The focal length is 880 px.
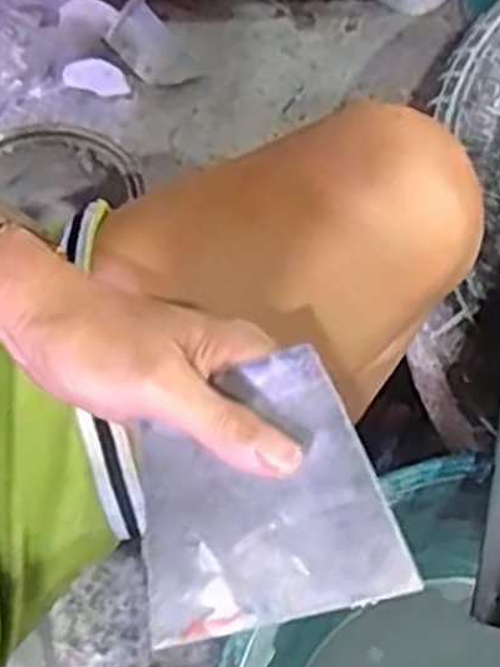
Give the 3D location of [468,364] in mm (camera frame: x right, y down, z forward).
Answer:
(164, 24, 645)

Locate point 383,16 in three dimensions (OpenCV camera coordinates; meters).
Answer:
(0.164, -0.373, 1.085)

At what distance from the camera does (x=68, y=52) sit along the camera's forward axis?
108.5 cm

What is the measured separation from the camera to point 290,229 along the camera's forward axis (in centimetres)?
41.1

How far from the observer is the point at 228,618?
331mm

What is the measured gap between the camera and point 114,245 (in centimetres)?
44.3

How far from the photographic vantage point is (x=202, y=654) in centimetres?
75.2

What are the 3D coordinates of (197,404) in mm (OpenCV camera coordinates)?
(-18, 26, 323)

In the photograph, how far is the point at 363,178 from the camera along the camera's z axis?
0.400 meters

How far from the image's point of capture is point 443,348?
0.664 meters

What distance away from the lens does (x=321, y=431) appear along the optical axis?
329mm

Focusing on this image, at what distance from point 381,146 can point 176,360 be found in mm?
149

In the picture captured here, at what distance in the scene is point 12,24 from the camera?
1138mm
